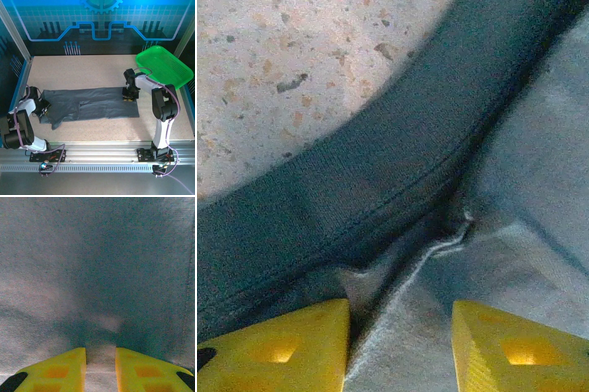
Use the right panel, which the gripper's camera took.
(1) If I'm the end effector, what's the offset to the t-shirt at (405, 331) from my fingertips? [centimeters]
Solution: right: 0.1 cm, down: 0.6 cm, back: 0.0 cm
